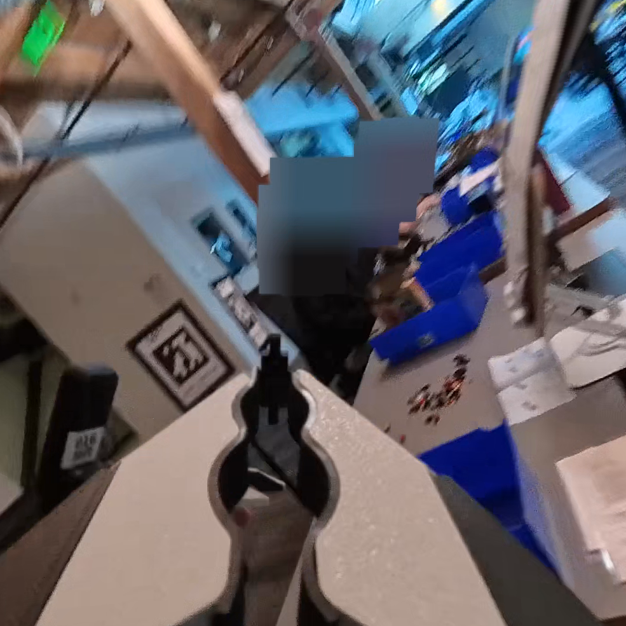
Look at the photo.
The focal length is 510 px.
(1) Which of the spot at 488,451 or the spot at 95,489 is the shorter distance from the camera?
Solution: The spot at 95,489
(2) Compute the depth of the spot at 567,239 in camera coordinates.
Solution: 1.49 m
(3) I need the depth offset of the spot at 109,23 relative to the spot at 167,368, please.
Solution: 3.25 m
